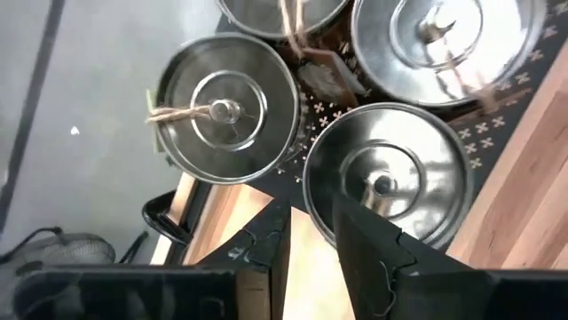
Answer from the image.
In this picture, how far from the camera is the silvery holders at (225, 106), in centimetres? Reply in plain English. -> The estimated depth of the silvery holders at (225, 106) from the camera is 14.2 cm.
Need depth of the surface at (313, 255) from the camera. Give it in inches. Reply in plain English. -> From the viewpoint of this photo, the surface at (313, 255) is 15.2 in away.
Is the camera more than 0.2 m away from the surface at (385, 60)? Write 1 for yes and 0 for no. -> 0
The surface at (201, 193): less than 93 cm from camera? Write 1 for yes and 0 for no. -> 1
